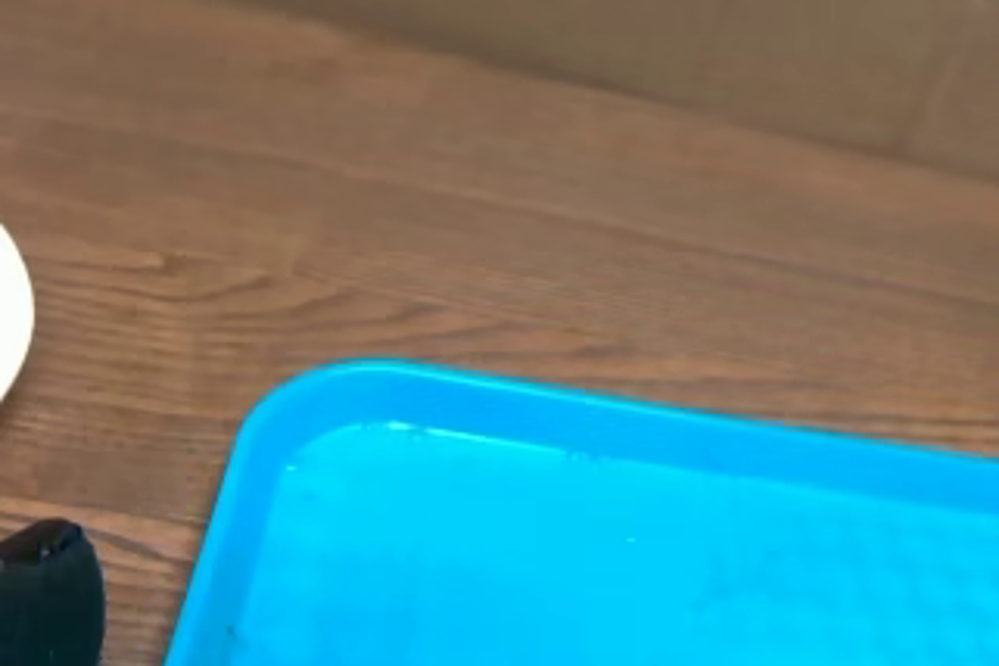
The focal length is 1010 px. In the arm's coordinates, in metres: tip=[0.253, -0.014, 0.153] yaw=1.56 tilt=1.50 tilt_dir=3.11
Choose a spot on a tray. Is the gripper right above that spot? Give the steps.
Tray: pixel (539, 577)
Spot straight below the gripper: below the image
Error right in the image ≈ 0.032 m
Error up in the image ≈ 0.136 m
Image right, in the arm's axes = (cos(yaw), sin(yaw)) = (cos(1.56), sin(1.56)) = (0.011, 1.000)
Image up, in the arm's axes = (-sin(yaw), cos(yaw)) = (-1.000, 0.011)
Move = error right × image right + error up × image up = 0.032 × (0.011, 1.000) + 0.136 × (-1.000, 0.011) = (-0.136, 0.033) m
Target = tip + move = (0.253, -0.014) + (-0.136, 0.033) = (0.117, 0.019) m
Distance to move = √((-0.136)² + 0.033²) = 0.140 m
Lined up (within 0.02 m)? 0.140 ≥ 0.02, so no
